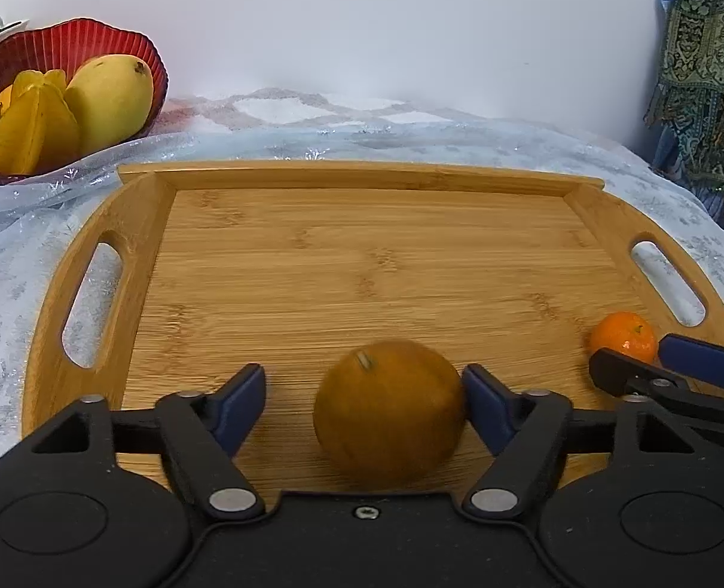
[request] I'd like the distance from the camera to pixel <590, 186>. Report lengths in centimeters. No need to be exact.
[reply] 32cm.
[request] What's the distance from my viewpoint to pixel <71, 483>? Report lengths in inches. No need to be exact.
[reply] 2in.
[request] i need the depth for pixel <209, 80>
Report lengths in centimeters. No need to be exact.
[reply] 51cm.
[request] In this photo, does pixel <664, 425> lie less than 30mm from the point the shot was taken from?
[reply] No.
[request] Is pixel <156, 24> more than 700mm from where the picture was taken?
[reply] No.
